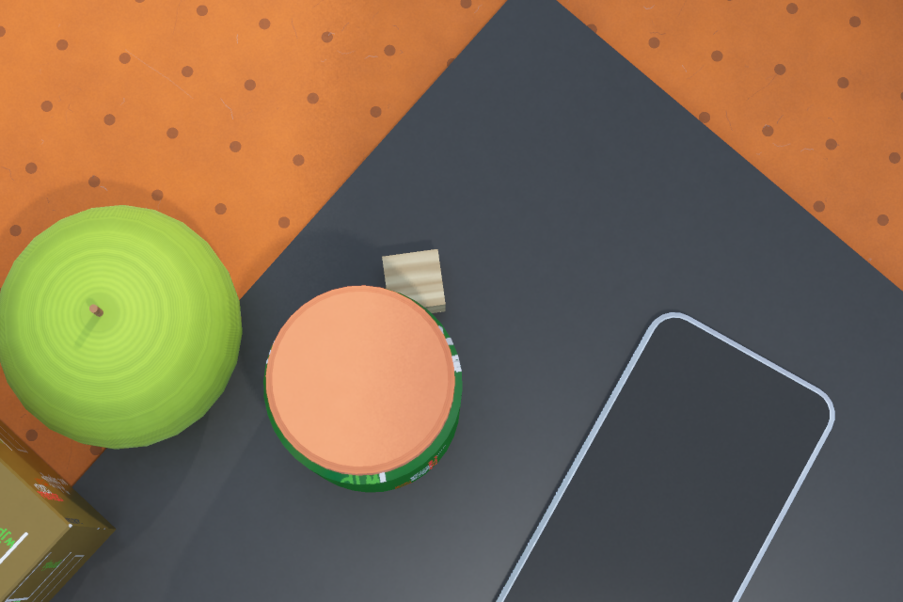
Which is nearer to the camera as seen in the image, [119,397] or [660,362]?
[119,397]

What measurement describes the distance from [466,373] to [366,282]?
4.7 cm

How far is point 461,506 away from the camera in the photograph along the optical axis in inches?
25.46

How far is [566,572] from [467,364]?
0.08m

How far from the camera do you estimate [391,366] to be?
553 millimetres

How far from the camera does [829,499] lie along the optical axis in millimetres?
648

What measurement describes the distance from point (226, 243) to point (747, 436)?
19.2 cm

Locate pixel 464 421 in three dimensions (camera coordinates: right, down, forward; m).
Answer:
(0.004, 0.041, 0.651)

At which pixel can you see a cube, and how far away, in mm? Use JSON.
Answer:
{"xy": [417, 277], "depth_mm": 638}

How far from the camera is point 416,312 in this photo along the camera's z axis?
0.56m

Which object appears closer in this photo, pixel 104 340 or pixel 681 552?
pixel 104 340

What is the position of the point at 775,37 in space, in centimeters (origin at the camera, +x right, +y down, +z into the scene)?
(11.5, -9.4, 67.2)

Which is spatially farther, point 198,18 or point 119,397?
point 198,18

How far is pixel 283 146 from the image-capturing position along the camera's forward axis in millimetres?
666

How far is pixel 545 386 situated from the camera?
65.2 centimetres

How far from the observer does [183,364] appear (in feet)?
1.94

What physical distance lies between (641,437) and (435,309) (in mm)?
82

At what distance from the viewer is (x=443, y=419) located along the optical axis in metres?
0.55
